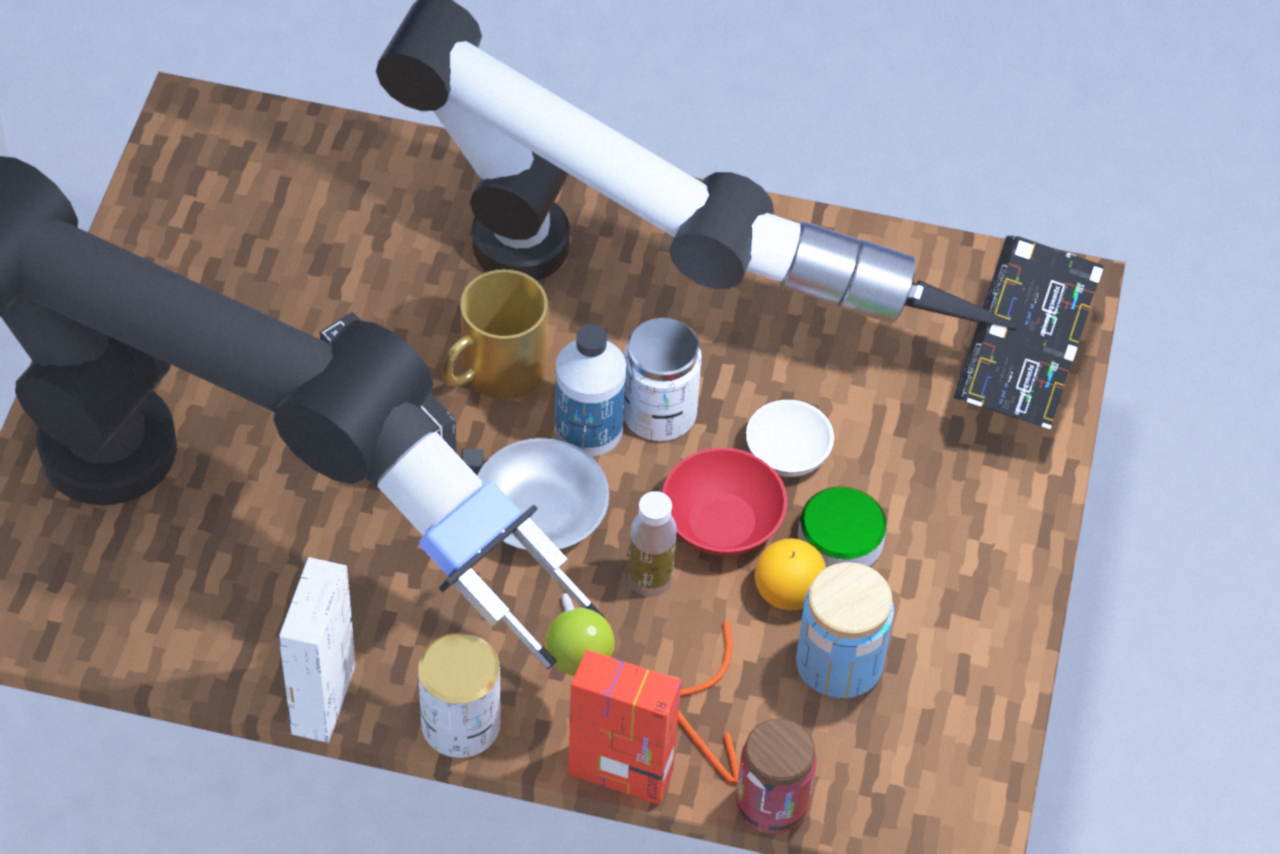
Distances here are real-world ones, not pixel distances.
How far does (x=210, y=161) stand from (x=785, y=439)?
0.703 metres

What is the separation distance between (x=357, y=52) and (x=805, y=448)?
177.6cm

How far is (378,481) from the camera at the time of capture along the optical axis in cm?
267.2

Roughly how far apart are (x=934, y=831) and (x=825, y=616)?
0.224m

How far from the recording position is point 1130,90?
176.88 inches

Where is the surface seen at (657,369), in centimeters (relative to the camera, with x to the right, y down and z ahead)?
(1.7, -5.6, 283.6)

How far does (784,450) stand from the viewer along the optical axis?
115.08 inches

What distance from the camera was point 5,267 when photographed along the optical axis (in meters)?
2.641

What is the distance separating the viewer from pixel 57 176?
4.322 m

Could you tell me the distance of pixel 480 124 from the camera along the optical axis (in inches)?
114.18

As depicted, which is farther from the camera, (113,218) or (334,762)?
(334,762)

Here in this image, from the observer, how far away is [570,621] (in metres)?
2.646

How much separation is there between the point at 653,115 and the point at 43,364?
6.013ft

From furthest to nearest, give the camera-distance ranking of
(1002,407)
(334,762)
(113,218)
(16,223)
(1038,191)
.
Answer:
(1038,191)
(334,762)
(113,218)
(1002,407)
(16,223)

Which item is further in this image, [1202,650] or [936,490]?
[1202,650]

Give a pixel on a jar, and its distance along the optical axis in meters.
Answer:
(844, 631), 2.665 meters

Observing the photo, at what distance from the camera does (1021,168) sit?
4.394m

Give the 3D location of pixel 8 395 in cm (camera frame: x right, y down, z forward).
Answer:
(-88.8, -4.4, 409.0)

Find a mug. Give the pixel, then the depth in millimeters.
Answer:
(501, 335), 2994 millimeters
